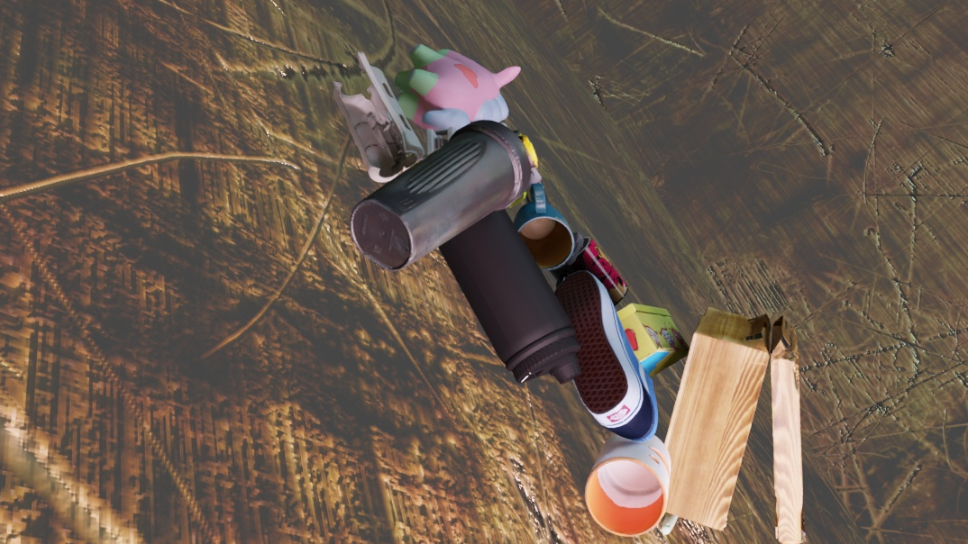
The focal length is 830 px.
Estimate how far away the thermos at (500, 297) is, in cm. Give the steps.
Edges: (472, 225), (561, 383)
Real size across the view ≈ 19.6 cm
Size in the image = √((561 - 472)² + (383 - 225)²) = 181 px
Distance from the camera = focal length · real size / size in the image = 830 · 19.6 / 181 = 89.9 cm
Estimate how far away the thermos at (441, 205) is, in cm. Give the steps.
Edges: (356, 246), (527, 145)
Real size across the view ≈ 19.3 cm
Size in the image = √((527 - 356)² + (246 - 145)²) = 199 px
Distance from the camera = focal length · real size / size in the image = 830 · 19.3 / 199 = 80.5 cm
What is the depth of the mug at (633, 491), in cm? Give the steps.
Edges: (627, 439), (627, 537)
Real size across the view ≈ 10.4 cm
Size in the image = 537 - 439 = 98 px
Distance from the camera = focal length · real size / size in the image = 830 · 10.4 / 98 = 88.1 cm
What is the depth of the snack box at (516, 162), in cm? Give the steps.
Edges: (479, 121), (509, 207)
Real size across the view ≈ 14.3 cm
Size in the image = √((509 - 479)² + (207 - 121)²) = 91 px
Distance from the camera = focal length · real size / size in the image = 830 · 14.3 / 91 = 130.4 cm
